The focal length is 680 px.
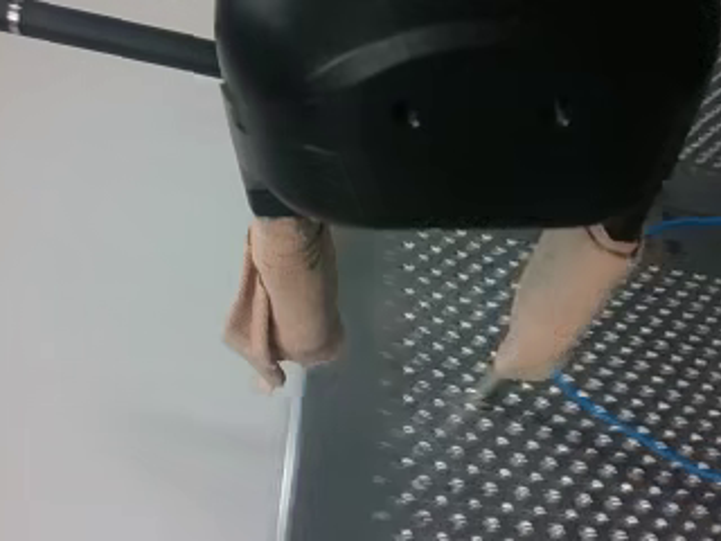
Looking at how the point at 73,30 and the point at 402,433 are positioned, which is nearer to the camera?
the point at 402,433

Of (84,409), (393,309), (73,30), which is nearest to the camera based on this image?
(84,409)

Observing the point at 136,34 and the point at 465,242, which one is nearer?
the point at 465,242

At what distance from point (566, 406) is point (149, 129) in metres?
0.345

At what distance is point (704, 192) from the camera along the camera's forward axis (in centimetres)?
59.8

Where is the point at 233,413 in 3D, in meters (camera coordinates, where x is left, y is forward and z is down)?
(0.071, 0.384, 0.080)

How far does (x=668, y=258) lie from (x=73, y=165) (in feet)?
1.457

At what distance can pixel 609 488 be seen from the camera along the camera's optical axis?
0.410 meters

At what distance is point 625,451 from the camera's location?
16.83 inches

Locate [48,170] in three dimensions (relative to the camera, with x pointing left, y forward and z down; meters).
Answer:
(0.201, 0.456, -0.065)

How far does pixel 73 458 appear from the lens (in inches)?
13.84

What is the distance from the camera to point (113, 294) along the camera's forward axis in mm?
411

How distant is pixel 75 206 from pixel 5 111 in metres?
0.093

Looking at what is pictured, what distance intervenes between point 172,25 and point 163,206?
0.253m

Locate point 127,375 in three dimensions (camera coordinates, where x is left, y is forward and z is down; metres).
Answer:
(0.128, 0.383, 0.058)

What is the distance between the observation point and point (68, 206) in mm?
443

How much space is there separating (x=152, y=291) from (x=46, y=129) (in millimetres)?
149

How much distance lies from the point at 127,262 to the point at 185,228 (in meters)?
0.045

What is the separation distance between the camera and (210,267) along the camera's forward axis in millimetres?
439

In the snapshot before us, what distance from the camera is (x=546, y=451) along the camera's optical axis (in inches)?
16.31

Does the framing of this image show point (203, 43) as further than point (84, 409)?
Yes

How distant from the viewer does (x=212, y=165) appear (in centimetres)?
49.0

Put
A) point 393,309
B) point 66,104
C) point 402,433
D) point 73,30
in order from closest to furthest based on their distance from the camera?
1. point 402,433
2. point 393,309
3. point 66,104
4. point 73,30
